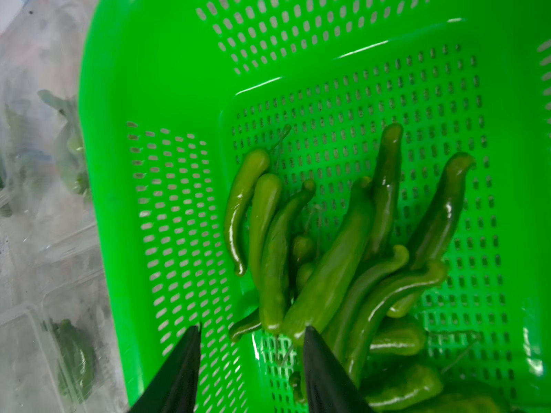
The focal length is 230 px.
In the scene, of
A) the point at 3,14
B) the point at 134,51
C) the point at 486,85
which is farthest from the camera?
the point at 3,14

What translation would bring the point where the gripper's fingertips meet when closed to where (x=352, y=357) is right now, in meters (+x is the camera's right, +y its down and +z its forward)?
(0.052, 0.033, 0.046)

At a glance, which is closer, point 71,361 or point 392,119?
point 392,119

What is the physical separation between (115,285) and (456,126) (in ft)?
0.74

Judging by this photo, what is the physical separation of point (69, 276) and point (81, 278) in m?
0.02

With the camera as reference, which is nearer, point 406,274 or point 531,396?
point 406,274

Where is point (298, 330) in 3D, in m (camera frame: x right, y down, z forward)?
(0.012, 0.064, 0.130)

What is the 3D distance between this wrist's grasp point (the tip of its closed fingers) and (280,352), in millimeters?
125

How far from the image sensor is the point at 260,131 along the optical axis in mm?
188

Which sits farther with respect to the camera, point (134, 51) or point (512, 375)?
point (512, 375)

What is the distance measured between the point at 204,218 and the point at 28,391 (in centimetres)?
42.3

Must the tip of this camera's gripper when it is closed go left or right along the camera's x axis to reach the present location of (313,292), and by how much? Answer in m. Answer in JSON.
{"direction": "right", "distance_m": 0.027}

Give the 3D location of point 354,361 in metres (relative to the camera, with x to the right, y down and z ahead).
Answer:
(0.046, 0.085, 0.140)

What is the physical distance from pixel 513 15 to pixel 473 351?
0.19m

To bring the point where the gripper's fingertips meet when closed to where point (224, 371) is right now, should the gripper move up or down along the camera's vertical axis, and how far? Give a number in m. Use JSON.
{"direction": "down", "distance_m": 0.071}

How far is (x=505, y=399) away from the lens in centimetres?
15.9

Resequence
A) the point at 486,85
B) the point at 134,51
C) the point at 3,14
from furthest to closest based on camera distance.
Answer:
the point at 3,14
the point at 486,85
the point at 134,51

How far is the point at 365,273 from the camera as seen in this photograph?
0.14 meters

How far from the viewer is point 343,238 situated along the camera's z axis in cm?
13.7

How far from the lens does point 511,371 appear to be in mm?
162

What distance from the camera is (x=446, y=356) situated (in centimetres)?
16.9

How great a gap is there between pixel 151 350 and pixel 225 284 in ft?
0.23

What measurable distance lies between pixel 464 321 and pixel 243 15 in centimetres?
22.9

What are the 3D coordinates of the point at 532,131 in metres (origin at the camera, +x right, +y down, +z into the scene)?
(0.145, -0.039, 0.143)

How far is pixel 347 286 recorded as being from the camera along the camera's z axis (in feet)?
0.44

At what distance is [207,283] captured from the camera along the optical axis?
6.95 inches

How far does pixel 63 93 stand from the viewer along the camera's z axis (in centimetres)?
25.4
